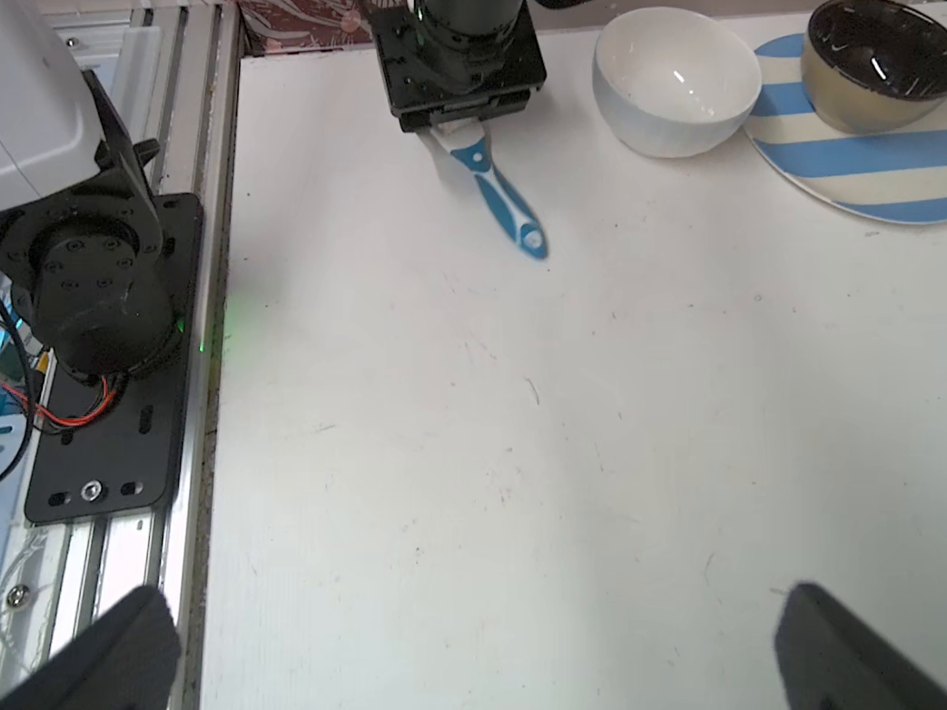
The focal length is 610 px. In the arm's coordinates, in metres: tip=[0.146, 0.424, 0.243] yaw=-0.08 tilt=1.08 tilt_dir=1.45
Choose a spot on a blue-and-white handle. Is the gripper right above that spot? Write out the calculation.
Blue-and-white handle: pixel (501, 195)
Where the gripper would land: (442, 693)
Error right in the picture ≈ 0.033 m
Error up in the picture ≈ 0.280 m
Picture right, in the arm's axes = (cos(yaw), sin(yaw)) = (cos(-0.08), sin(-0.08)) = (0.997, -0.080)
Picture up, in the arm's axes = (-sin(yaw), cos(yaw)) = (0.080, 0.997)
Move = error right × picture right + error up × picture up = 0.033 × (0.997, -0.080) + 0.280 × (0.080, 0.997) = (0.055, 0.277) m
New position = tip + move = (0.146, 0.424) + (0.055, 0.277) = (0.201, 0.701) m
Distance to move = √(0.055² + 0.277²) = 0.282 m
Lined up (within 0.02 m)? 0.282 ≥ 0.02, so no
